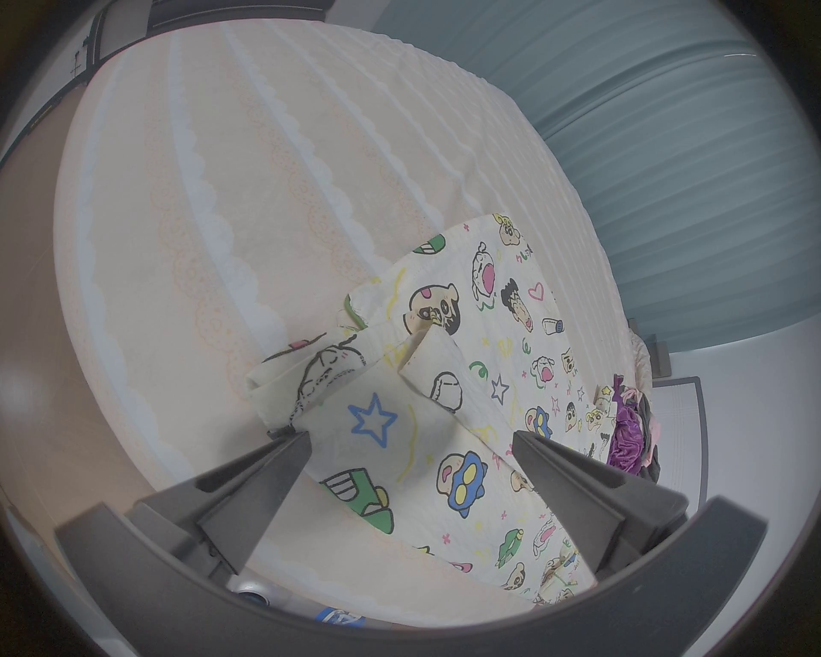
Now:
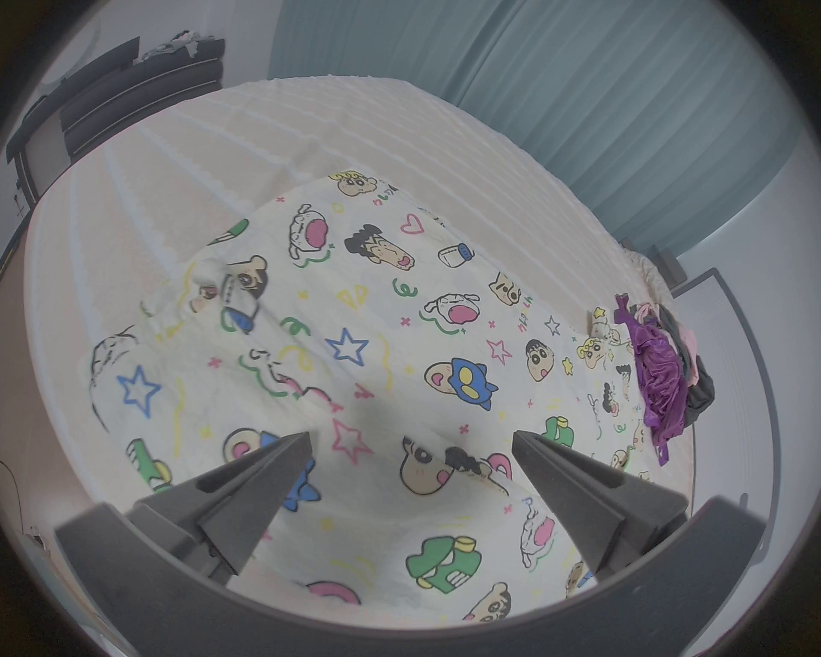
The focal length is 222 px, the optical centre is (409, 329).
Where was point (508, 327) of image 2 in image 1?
[562, 390]
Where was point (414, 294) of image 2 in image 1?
[529, 353]
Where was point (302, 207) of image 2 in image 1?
[480, 245]
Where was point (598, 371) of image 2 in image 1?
[592, 433]
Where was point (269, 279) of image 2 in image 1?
[460, 313]
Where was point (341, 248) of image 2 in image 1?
[499, 298]
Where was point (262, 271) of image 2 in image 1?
[455, 302]
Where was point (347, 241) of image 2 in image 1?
[502, 292]
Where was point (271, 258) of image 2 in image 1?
[461, 292]
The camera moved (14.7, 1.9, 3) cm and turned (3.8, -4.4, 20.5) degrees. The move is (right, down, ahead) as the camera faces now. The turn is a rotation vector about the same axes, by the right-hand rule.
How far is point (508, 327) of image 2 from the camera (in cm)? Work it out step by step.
Same point in image 1: (562, 390)
Lens distortion: too large to triangulate
Estimated depth ≈ 20.5 cm
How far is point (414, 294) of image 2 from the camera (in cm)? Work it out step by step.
Same point in image 1: (529, 353)
Lens distortion: too large to triangulate
Estimated depth ≈ 18.0 cm
